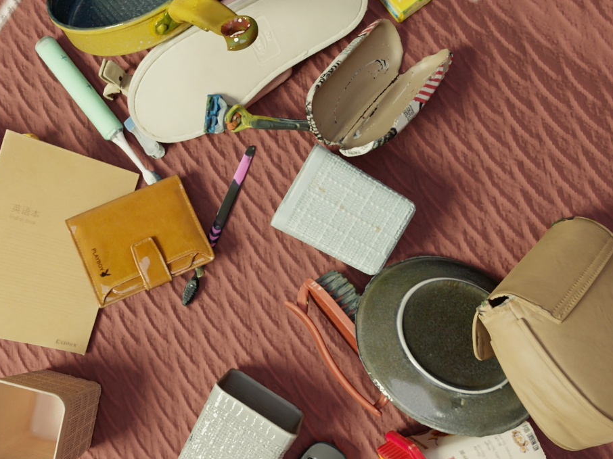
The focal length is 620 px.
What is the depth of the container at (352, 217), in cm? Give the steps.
Opposite edges: (291, 184), (397, 244)
True span across the view ≈ 11.9 cm
Apparent span = sqrt((397 - 291)^2 + (244 - 184)^2) = 122 px
Distance = focal length * true span / apparent span = 620 * 11.9 / 122 = 60.5 cm
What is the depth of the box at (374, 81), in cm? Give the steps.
Opposite edges: (445, 48), (351, 156)
True span across the view ≈ 13.7 cm
Apparent span = sqrt((445 - 351)^2 + (156 - 48)^2) = 143 px
Distance = focal length * true span / apparent span = 620 * 13.7 / 143 = 59.4 cm
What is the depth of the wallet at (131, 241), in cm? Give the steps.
Opposite edges: (83, 264), (197, 216)
True span across the view ≈ 12.9 cm
Apparent span = sqrt((197 - 83)^2 + (264 - 216)^2) = 124 px
Distance = focal length * true span / apparent span = 620 * 12.9 / 124 = 64.5 cm
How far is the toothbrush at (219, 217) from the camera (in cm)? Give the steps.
Opposite edges: (252, 146), (184, 305)
True span across the view ≈ 18.8 cm
Apparent span = sqrt((252 - 184)^2 + (305 - 146)^2) = 173 px
Distance = focal length * true span / apparent span = 620 * 18.8 / 173 = 67.4 cm
